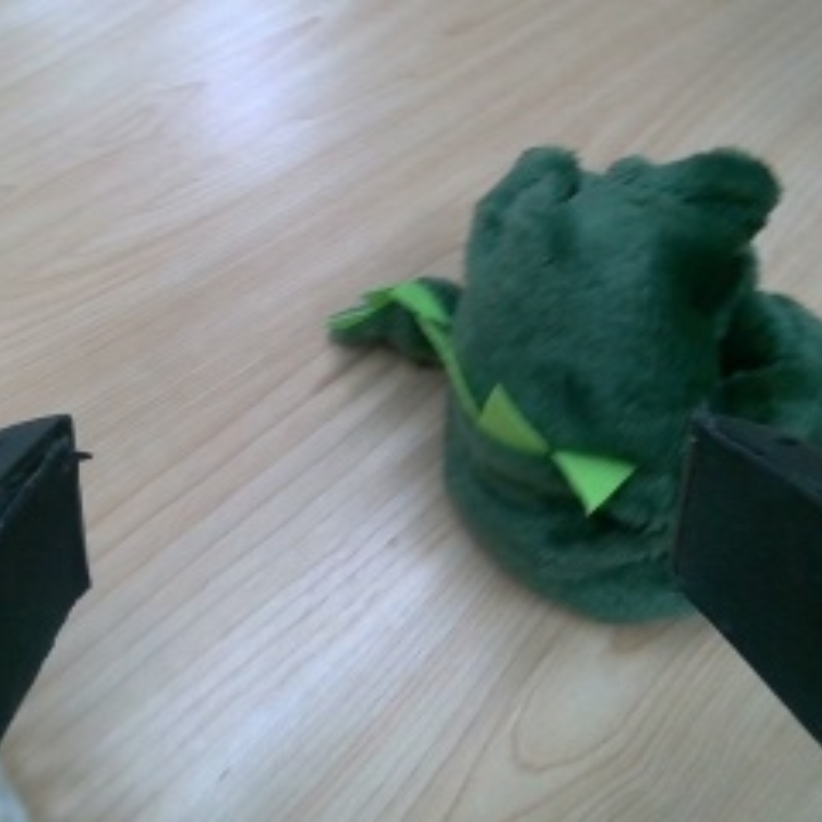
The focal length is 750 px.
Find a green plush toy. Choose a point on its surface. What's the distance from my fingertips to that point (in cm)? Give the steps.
Where the fingertips would meet: pixel (365, 460), depth ≈ 11.4 cm
Green plush toy: pixel (611, 330), depth ≈ 15.6 cm
Forward = object depth - fingertip depth = 15.6 - 11.4 = 4.2 cm
Right of the fingertips ≈ 5.5 cm
Down from the fingertips ≈ -2.4 cm
Straight-line distance = √(forward² + right² + down²) = √(4.2² + 5.5² + (-2.4)²) = 7.3 cm
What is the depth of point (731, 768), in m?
0.19
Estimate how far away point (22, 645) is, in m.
0.08
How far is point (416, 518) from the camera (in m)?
0.23
